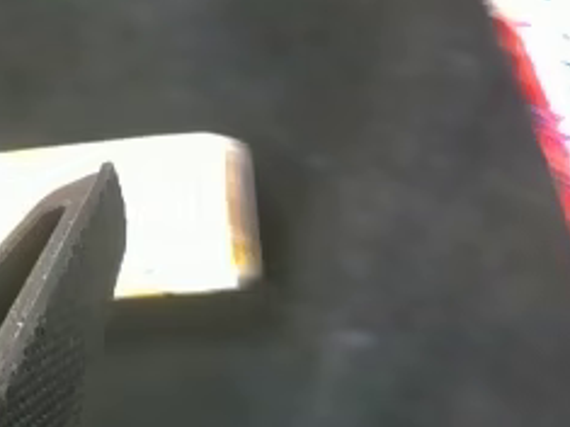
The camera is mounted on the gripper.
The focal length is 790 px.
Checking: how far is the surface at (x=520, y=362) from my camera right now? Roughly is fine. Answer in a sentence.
The distance between the lens and the surface at (x=520, y=362) is 0.24 m.
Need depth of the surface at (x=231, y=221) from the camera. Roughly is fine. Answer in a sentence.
The distance from the camera to the surface at (x=231, y=221) is 0.21 m.
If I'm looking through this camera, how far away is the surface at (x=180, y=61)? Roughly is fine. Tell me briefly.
The camera depth at the surface at (x=180, y=61) is 0.25 m.
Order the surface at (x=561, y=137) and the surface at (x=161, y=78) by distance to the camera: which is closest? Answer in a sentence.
Comparing the surface at (x=561, y=137) with the surface at (x=161, y=78), the nearer to the camera is the surface at (x=561, y=137).
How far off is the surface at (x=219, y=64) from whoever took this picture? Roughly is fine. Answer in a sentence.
The photo places the surface at (x=219, y=64) at a depth of 0.25 m.
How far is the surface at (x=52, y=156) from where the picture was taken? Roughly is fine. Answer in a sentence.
Looking through the camera, the surface at (x=52, y=156) is about 0.22 m away.
